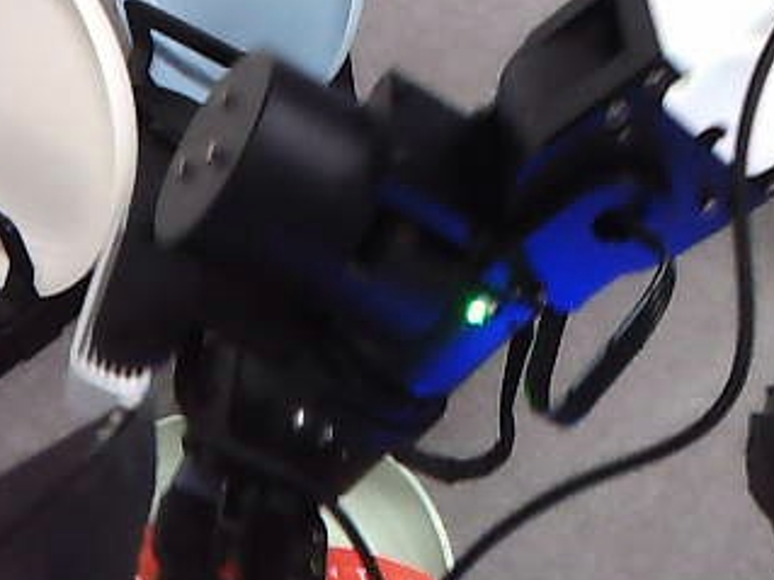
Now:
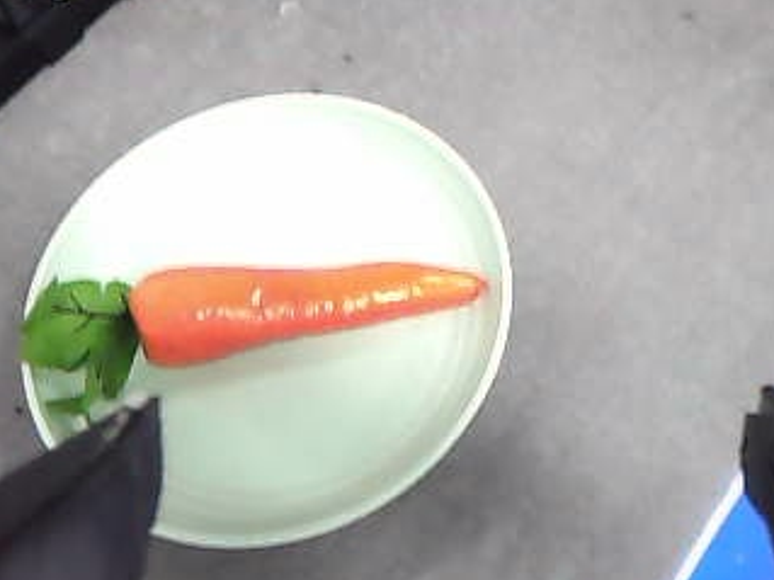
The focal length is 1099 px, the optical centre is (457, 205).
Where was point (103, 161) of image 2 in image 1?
hidden
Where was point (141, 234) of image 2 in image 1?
hidden
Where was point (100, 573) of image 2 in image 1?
on the gripper
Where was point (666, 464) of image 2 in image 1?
out of view
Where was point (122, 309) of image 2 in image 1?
out of view
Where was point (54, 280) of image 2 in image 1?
out of view
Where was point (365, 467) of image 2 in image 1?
out of view
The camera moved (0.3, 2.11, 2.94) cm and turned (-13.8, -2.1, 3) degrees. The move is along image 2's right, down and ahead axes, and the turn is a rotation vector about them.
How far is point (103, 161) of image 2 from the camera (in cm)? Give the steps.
Same point in image 1: hidden, so can't triangulate
Depth by eye ~ 51.7 cm
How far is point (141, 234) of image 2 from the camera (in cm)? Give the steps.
Same point in image 1: hidden, so can't triangulate
Depth by eye ~ 47.6 cm
